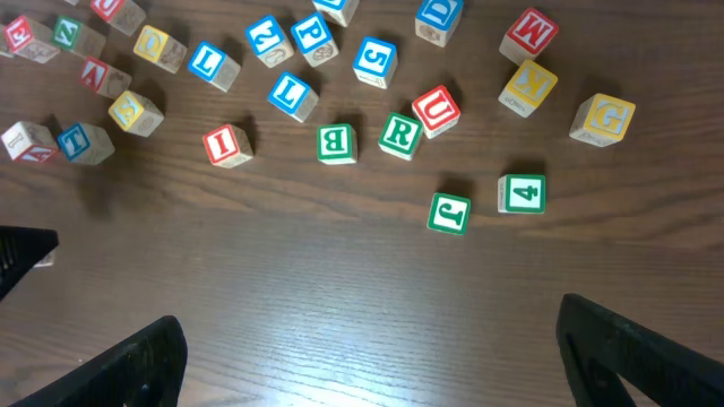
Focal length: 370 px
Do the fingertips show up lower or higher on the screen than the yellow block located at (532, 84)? lower
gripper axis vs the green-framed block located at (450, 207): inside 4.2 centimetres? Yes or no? no
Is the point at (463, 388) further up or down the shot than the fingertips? down
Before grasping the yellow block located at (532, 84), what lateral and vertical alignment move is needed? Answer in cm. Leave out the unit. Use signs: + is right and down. [13.7, -3.6]
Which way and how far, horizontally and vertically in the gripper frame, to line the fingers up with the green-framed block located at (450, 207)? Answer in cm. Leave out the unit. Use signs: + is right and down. [7.4, 5.7]
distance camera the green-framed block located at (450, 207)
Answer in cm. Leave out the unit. 29.9
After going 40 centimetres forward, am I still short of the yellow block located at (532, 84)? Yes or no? no
